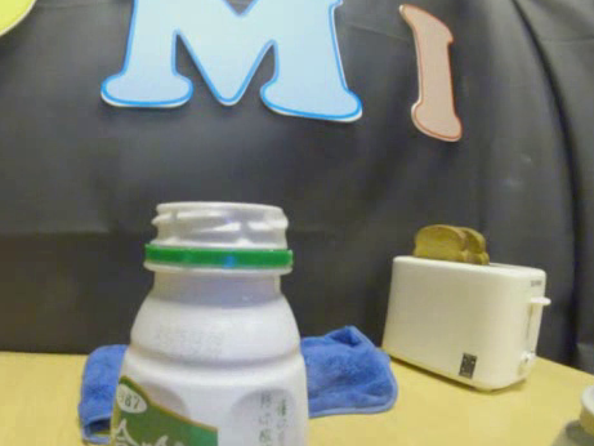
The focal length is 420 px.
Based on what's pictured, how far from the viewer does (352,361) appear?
1.437 feet

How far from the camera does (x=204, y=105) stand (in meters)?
0.534

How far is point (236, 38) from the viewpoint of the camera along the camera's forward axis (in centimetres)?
55.7

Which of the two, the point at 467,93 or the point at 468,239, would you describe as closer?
the point at 468,239

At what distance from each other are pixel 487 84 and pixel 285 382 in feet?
2.886

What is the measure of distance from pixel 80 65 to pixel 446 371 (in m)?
0.673

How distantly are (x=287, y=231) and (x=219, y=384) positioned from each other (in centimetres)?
47.9

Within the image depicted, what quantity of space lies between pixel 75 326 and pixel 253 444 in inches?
18.37

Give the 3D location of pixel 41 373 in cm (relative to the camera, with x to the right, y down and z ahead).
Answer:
(-28.8, 19.5, 37.6)

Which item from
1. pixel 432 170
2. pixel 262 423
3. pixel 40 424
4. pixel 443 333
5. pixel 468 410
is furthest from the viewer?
pixel 432 170

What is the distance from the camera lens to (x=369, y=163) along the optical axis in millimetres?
622

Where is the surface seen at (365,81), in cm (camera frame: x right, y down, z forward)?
(12.2, -25.9, 63.4)

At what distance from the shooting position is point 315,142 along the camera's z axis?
0.588 m

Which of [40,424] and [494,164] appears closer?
[40,424]

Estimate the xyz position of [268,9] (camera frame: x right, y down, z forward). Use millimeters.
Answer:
(-19, -388, 581)

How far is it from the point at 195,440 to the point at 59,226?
469 mm

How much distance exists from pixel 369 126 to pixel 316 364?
40.9 cm

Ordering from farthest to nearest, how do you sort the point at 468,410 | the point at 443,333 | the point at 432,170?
the point at 432,170 > the point at 443,333 > the point at 468,410

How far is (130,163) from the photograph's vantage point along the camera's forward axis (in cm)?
49.5

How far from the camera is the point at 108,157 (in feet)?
1.593

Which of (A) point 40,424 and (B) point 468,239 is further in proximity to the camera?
(B) point 468,239

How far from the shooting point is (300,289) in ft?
1.871

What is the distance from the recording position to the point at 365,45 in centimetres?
64.3
